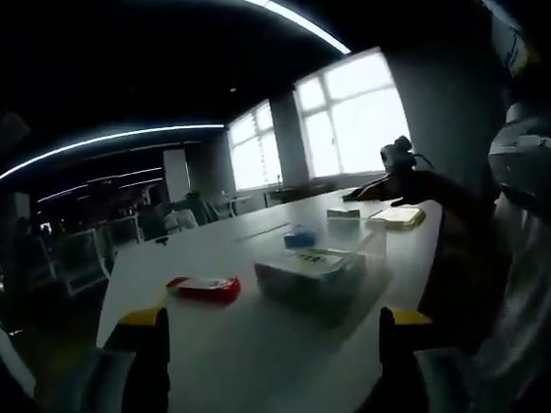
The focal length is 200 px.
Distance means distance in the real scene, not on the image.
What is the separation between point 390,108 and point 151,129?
14.054 feet

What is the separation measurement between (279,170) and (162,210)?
8.710ft

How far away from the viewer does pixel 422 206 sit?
686 millimetres

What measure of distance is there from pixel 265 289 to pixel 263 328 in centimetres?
8.6

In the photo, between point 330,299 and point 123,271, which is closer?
point 330,299

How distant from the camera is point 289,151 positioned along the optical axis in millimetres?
3501

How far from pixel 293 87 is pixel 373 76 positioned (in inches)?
59.65

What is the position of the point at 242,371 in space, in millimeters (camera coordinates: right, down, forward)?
(-33, 162, 147)

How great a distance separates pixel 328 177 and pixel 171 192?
4.582 m

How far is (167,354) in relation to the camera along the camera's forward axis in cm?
6.8

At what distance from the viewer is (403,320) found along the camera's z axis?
0.071 meters

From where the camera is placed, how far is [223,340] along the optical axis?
7.86 inches

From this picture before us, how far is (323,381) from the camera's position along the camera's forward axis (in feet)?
0.402

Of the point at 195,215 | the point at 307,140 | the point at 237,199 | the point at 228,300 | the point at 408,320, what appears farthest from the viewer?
the point at 237,199

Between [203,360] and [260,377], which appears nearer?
[260,377]

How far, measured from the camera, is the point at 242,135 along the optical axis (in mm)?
4538

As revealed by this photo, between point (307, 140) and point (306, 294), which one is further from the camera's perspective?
point (307, 140)

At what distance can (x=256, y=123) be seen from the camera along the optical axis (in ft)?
13.368

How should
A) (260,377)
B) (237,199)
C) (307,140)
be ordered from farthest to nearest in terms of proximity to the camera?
(237,199) → (307,140) → (260,377)

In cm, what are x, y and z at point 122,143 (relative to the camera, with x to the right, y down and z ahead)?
(-381.4, -162.6, 375.6)

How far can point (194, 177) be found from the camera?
6321mm

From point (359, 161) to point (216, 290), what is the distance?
8.849 ft

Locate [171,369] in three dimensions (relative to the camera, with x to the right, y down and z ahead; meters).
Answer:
(-0.116, 0.176, 0.142)
